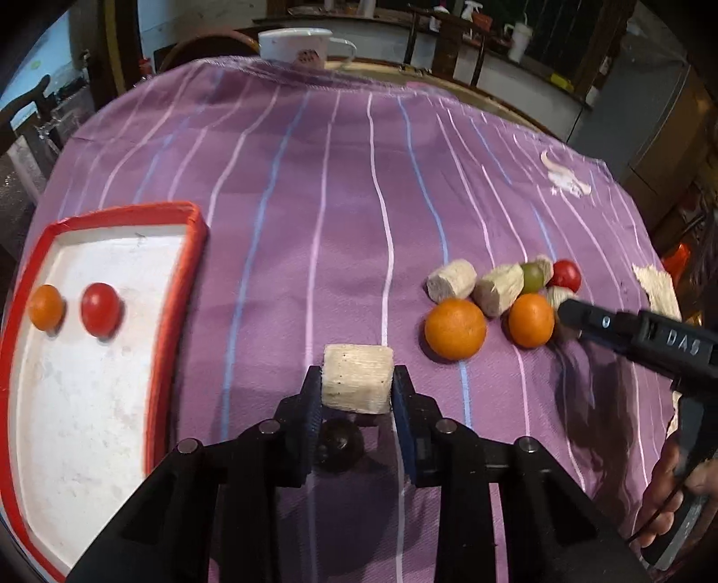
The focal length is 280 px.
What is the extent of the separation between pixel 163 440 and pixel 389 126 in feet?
1.102

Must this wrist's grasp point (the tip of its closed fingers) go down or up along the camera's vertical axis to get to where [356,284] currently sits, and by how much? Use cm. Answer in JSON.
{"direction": "up", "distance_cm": 4.5}

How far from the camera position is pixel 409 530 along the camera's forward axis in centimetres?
10.3

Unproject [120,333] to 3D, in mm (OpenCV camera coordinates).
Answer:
(-152, 21, 128)

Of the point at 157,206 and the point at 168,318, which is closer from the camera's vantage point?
the point at 168,318

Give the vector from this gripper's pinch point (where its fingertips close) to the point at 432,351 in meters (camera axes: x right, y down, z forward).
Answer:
(0.043, -0.006, 0.022)

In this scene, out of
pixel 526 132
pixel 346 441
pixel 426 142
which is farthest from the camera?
pixel 526 132

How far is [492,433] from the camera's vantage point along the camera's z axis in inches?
5.21

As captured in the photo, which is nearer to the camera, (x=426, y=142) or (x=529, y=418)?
(x=529, y=418)

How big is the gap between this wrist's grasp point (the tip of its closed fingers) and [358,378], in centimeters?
1.9

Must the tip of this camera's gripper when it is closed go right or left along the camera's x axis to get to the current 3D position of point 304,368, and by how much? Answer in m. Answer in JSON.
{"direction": "left", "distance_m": 0.028}

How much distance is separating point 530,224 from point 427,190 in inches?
4.33

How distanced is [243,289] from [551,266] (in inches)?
8.61

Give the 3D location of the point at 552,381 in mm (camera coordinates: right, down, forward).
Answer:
(135, 55, 150)

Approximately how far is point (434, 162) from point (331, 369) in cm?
22.6

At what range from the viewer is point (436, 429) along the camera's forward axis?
74mm

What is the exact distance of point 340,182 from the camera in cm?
20.9

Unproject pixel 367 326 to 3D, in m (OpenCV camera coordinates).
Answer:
(0.006, 0.014, 0.154)

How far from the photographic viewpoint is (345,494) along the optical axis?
0.111 m

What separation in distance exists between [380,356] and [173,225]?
16.6 centimetres

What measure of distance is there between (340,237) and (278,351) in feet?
0.272

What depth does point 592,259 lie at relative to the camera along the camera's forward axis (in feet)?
0.707

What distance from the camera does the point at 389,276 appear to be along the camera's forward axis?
0.167m

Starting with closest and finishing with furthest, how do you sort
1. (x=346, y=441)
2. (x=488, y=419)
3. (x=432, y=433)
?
1. (x=432, y=433)
2. (x=346, y=441)
3. (x=488, y=419)

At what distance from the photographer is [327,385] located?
0.370 feet

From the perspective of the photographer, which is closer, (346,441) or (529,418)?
(346,441)

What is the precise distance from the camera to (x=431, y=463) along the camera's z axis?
0.066 m
